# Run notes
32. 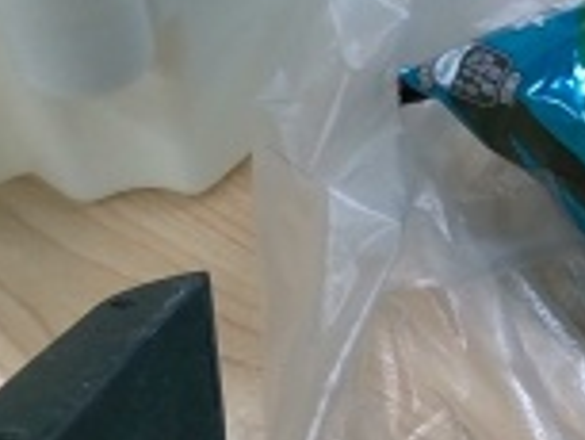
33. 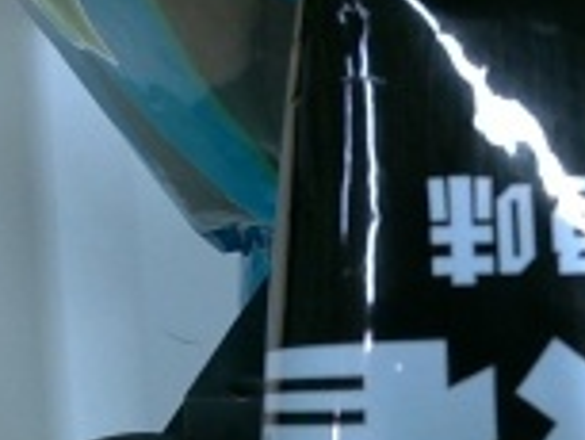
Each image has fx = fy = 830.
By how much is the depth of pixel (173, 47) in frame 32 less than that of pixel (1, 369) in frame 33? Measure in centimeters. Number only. 4.1
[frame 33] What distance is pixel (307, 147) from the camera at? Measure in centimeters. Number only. 6.2
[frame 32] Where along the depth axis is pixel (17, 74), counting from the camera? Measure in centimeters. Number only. 13.1
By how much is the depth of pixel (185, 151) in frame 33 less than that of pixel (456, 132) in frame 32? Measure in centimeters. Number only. 6.0
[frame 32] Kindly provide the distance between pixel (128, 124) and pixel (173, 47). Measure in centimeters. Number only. 2.3
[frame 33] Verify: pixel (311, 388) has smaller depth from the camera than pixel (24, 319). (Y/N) Y
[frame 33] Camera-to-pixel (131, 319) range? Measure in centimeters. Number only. 19.2
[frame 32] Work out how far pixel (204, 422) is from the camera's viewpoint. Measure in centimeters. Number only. 9.6
